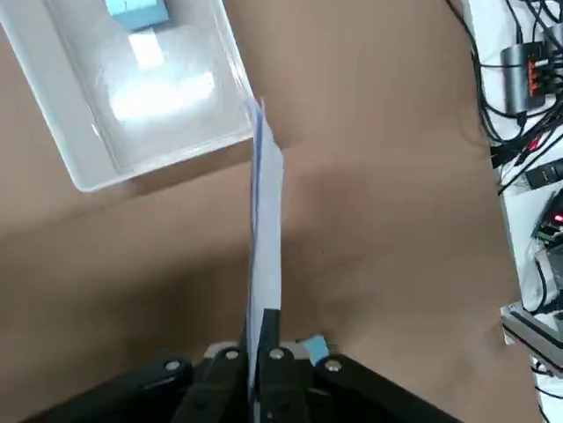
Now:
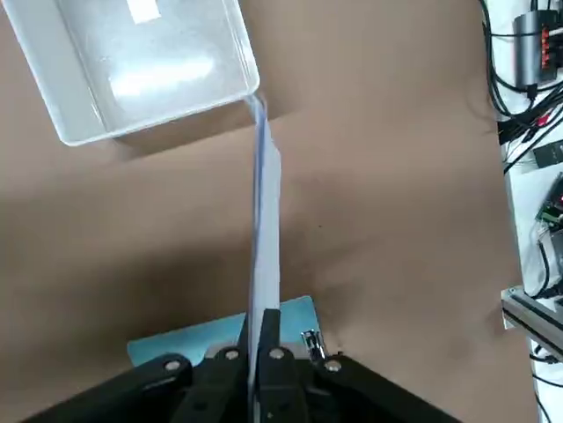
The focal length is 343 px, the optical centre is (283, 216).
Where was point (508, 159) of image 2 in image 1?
[502, 182]
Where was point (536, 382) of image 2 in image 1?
[538, 393]
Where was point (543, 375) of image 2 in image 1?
[545, 388]
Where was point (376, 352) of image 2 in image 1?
[381, 369]
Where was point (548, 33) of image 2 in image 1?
[534, 64]
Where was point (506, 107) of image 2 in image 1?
[497, 133]
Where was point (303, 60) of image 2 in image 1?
[301, 96]
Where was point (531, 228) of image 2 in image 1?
[527, 246]
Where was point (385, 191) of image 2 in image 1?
[384, 217]
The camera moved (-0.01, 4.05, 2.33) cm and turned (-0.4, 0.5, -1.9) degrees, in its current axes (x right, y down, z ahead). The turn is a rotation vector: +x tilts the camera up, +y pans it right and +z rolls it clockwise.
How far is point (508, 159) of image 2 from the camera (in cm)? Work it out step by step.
In image 1: (502, 182)
Lens distortion: small
Corrected for the turn = (502, 182) rotated by (0.4, -0.5, 1.9) degrees = (499, 187)
Parallax in y = 187 - 159 = 28 px
Pixels from centre = 187 - 216 = -29 px
Depth = (focal length * move down - pixels from centre * move ahead) / parallax = (343 * 4.05 - (-29) * 2.33) / 28 = (1389.15 - (-67.57)) / 28 = 1456.72 / 28 = 52.0 cm
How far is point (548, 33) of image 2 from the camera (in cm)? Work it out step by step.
In image 1: (534, 64)
Lens distortion: small
Corrected for the turn = (534, 64) rotated by (0.4, -0.5, 1.9) degrees = (535, 70)
Parallax in y = 70 - 33 = 37 px
Pixels from centre = 70 - 216 = -146 px
Depth = (focal length * move down - pixels from centre * move ahead) / parallax = (343 * 4.05 - (-146) * 2.33) / 37 = (1389.15 - (-340.18)) / 37 = 1729.33 / 37 = 46.7 cm
